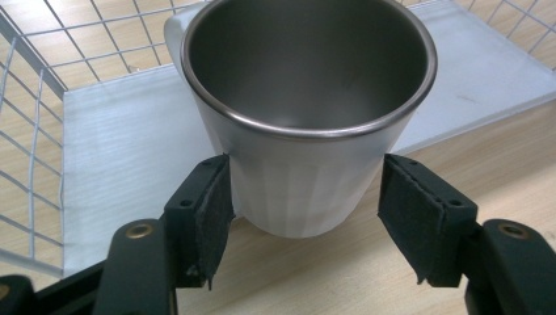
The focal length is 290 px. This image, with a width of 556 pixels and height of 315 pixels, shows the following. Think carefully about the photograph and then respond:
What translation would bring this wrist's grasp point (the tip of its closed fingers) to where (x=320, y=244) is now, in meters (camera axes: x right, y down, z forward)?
(0.017, 0.047, 0.063)

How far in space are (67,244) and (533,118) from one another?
353 mm

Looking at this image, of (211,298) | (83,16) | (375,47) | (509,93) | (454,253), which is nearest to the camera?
(454,253)

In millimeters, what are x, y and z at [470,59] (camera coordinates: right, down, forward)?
(173, -89, 255)

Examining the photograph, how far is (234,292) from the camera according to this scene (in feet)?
0.530

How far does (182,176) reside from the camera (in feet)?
0.612

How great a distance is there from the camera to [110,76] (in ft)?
0.825

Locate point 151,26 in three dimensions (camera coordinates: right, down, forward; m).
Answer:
(-0.131, -0.136, 0.293)

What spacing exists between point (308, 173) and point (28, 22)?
0.373m

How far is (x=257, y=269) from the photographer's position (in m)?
0.168

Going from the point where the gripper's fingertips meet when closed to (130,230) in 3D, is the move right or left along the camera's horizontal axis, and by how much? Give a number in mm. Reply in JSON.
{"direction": "left", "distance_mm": 44}

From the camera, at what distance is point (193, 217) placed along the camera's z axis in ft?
0.226

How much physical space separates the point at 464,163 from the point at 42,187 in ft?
0.986

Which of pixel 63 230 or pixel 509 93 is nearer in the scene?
pixel 63 230

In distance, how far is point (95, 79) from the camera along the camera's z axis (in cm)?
24.8

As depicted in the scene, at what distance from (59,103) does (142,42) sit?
0.097 meters

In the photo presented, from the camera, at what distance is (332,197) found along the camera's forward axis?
0.105 metres

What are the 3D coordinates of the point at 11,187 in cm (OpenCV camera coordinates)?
(-18.3, 2.0, 19.4)

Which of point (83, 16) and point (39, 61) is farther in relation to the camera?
point (83, 16)

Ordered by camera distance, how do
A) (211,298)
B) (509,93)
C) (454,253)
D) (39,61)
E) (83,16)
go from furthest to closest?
(83,16), (509,93), (39,61), (211,298), (454,253)

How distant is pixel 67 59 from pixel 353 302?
1.034ft

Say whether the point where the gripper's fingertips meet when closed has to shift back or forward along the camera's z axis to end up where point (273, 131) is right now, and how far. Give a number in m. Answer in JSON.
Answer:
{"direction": "back", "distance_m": 0.040}

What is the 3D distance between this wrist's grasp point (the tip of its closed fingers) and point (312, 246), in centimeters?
7.9

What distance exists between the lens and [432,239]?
0.241ft

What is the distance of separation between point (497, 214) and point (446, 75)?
122mm

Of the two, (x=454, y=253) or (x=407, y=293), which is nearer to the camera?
(x=454, y=253)

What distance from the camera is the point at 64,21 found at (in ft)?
0.982
